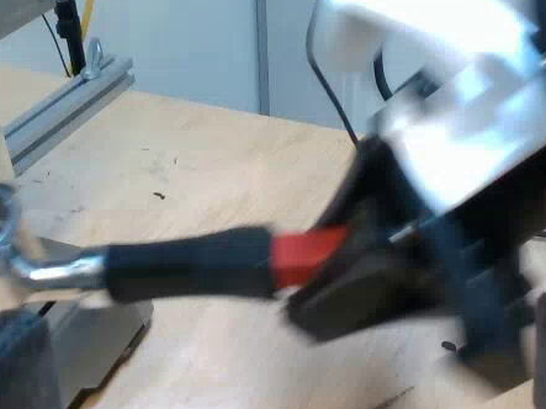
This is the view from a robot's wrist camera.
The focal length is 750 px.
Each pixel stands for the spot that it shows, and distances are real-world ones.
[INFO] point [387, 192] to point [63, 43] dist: 103.3 cm
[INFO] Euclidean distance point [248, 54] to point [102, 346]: 108.3 cm
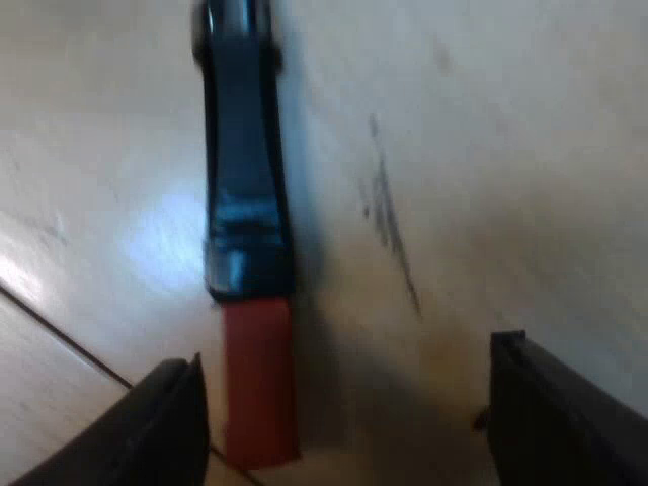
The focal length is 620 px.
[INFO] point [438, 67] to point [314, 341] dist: 10.0 cm
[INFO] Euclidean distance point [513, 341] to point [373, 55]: 12.4 cm
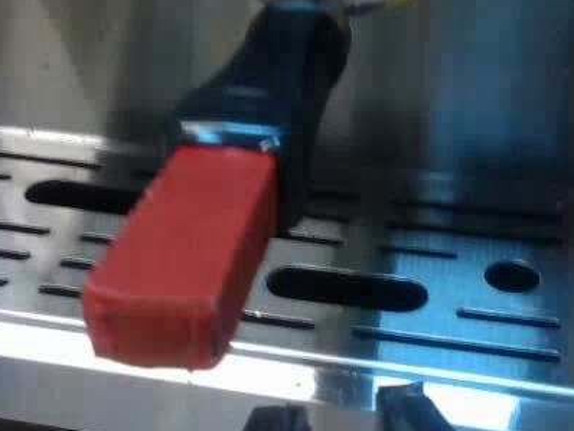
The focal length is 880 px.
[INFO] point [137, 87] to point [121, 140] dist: 2.8 cm
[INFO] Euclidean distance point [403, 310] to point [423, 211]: 5.5 cm
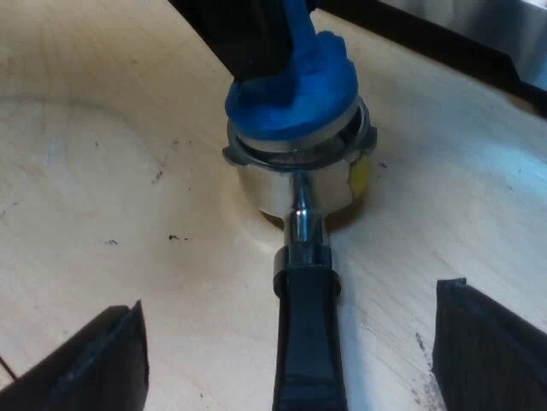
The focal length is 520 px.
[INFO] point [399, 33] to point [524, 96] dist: 7.8 cm
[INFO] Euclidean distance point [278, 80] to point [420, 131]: 10.8 cm
